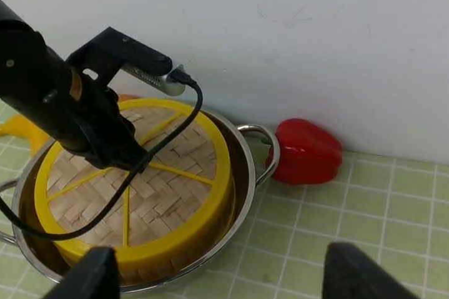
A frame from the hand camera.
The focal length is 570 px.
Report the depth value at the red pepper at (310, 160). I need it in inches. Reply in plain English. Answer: It's about 26.2 inches away.
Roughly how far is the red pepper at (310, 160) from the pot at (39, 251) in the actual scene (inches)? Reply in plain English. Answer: Roughly 12.7 inches.
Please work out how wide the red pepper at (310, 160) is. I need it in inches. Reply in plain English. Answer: That'd be about 3.0 inches.
